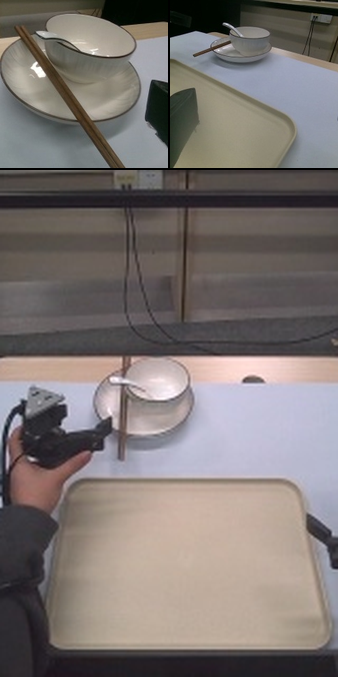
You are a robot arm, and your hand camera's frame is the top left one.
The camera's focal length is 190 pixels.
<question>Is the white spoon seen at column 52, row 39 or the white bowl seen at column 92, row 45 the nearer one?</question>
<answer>white spoon</answer>
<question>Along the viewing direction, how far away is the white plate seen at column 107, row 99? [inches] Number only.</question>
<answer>9.8</answer>
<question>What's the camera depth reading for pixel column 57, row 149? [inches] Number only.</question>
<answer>7.4</answer>
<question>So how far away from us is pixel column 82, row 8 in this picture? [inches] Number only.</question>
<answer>68.0</answer>
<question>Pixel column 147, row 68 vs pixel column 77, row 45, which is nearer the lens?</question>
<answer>pixel column 77, row 45</answer>
